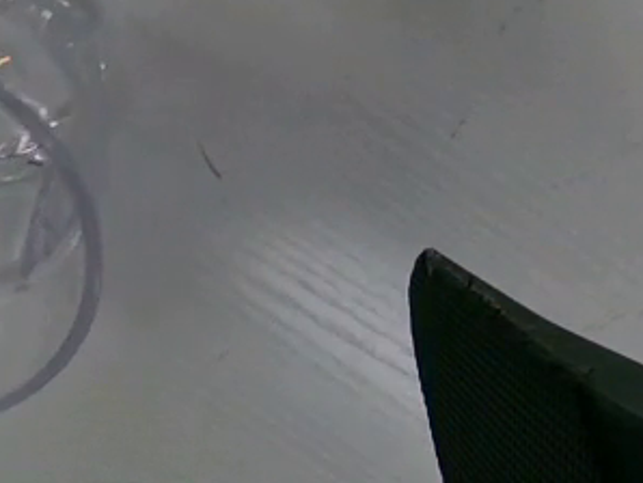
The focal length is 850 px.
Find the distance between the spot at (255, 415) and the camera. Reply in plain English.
The depth of the spot at (255, 415) is 282 mm.
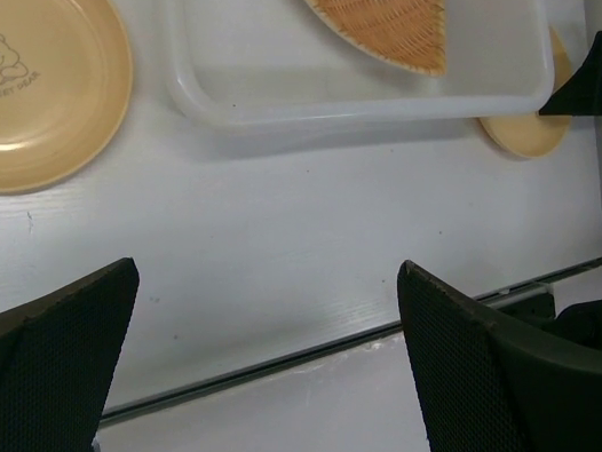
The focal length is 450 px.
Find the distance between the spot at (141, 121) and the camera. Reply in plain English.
The depth of the spot at (141, 121) is 381 mm.
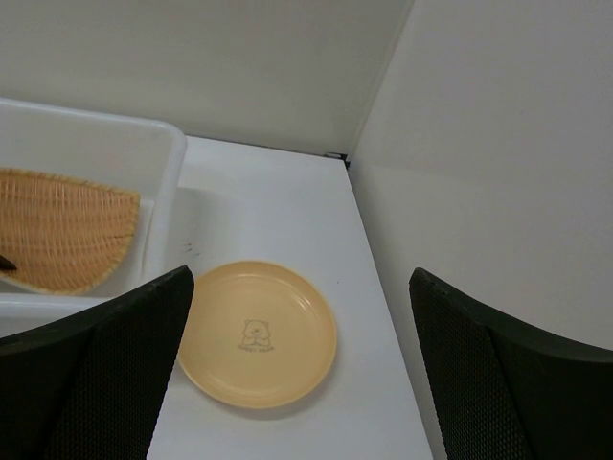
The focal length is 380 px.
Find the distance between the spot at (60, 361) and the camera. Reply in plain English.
The depth of the spot at (60, 361) is 73 mm.
